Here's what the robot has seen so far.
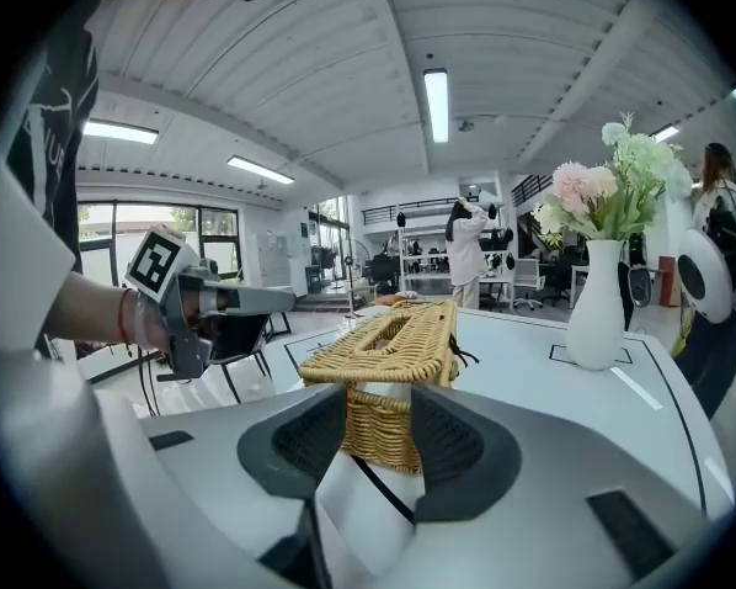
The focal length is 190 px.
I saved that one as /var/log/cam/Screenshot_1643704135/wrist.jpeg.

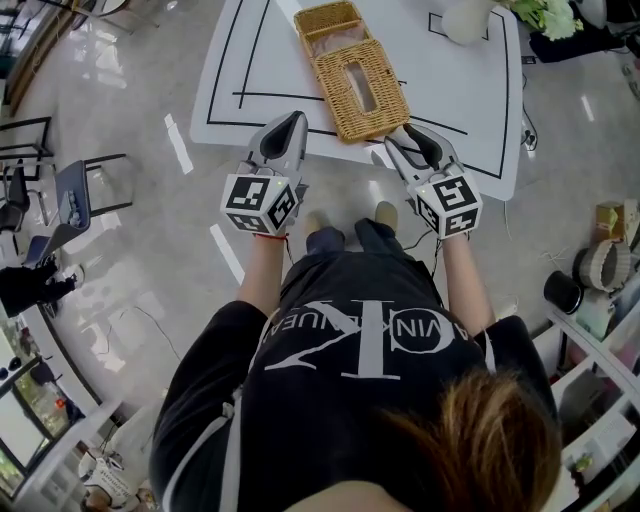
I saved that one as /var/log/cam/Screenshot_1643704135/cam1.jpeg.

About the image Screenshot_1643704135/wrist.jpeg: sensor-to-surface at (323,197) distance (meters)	4.10
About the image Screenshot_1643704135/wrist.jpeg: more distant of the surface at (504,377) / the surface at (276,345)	surface at (276,345)
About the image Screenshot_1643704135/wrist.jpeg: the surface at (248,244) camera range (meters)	3.71
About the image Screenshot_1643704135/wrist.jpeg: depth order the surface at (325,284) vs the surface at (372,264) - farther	surface at (325,284)
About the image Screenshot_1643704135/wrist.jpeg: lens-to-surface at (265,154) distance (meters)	2.32
